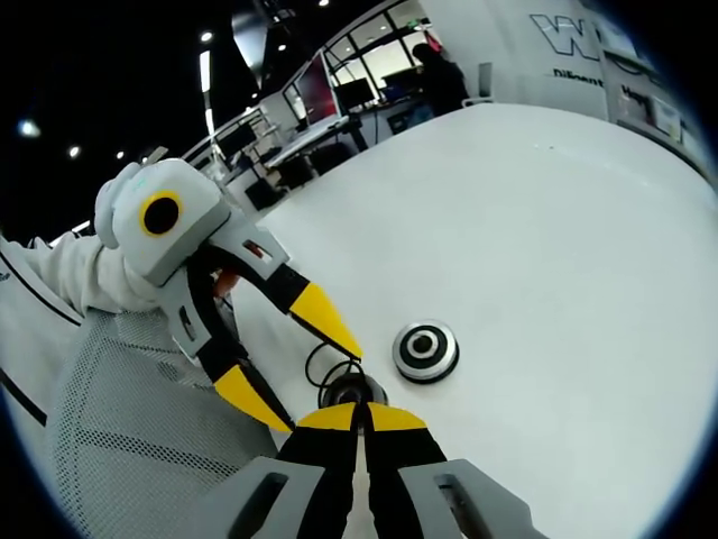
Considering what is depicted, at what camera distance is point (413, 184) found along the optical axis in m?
0.343

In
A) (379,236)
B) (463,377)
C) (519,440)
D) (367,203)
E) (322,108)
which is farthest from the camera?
(322,108)

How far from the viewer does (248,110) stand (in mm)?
3387

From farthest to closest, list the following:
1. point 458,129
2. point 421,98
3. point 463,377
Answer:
point 421,98 → point 458,129 → point 463,377

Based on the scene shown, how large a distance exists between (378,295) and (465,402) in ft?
0.393

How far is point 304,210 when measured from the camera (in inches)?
17.44

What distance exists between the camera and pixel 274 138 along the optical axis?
135.85 inches

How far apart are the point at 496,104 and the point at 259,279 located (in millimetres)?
1107

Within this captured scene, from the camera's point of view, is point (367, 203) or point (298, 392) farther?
point (367, 203)

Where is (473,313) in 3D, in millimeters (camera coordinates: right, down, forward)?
(84, 21, 164)

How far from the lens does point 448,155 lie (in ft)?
1.259

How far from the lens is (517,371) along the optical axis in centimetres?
12.3

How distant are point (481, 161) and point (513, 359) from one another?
1.116ft

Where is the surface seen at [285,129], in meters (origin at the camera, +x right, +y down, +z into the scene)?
(-1.522, -3.098, 3.805)

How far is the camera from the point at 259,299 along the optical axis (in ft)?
0.955

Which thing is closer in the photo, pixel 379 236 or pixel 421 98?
pixel 379 236

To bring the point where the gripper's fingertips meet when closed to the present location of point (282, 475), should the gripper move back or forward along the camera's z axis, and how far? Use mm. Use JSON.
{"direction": "back", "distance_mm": 79}

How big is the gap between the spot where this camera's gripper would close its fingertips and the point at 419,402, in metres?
0.038

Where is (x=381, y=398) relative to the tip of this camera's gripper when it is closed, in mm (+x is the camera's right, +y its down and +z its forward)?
(8, 8, 10)

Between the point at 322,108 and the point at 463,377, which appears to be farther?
the point at 322,108

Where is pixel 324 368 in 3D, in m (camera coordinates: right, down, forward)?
(-0.030, 0.067, 0.183)

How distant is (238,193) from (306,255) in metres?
3.533

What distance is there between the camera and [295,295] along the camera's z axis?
0.127 meters

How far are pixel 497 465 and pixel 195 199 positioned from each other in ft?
0.762

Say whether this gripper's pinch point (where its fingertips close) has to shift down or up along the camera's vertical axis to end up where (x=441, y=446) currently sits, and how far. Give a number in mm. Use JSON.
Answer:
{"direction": "down", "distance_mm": 34}

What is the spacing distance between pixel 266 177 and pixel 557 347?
386.2 cm

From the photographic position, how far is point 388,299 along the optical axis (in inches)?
8.17
